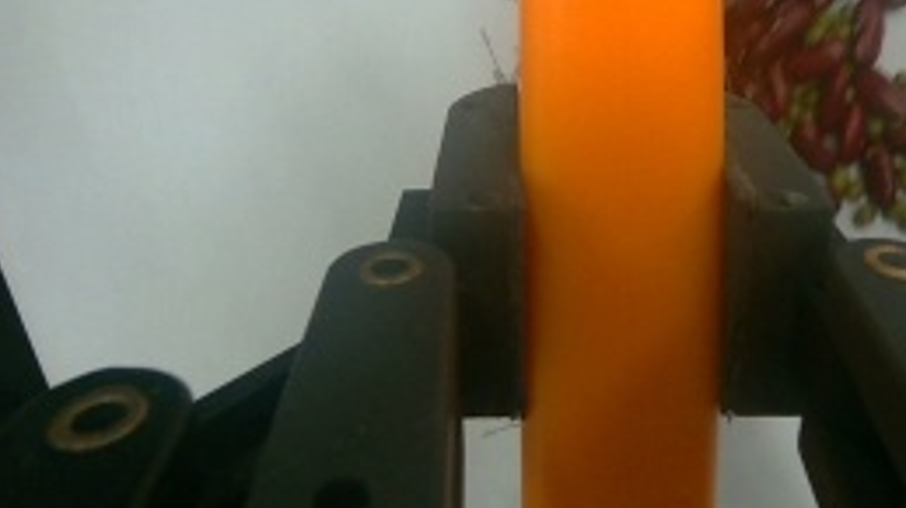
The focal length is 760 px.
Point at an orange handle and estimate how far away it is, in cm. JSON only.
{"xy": [620, 12], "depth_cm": 8.0}
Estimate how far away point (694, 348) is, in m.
0.081
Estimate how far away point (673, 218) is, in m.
0.080
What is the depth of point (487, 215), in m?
0.076
